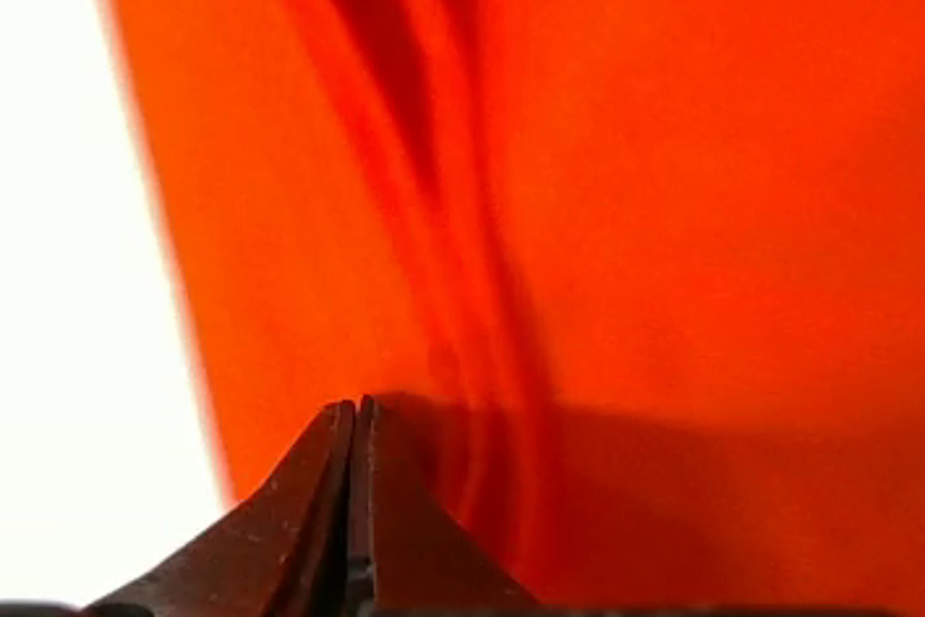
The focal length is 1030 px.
Relative to the hand, does the bright orange thin-fabric t-shirt at (678, 82) fall on the left or right? Format: JSON
Answer:
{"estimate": "right"}
How far forward along the gripper's pointing direction does the bright orange thin-fabric t-shirt at (678, 82) sit relative to the gripper's fingertips (m)? Format: JSON
Answer:
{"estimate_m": 0.013}
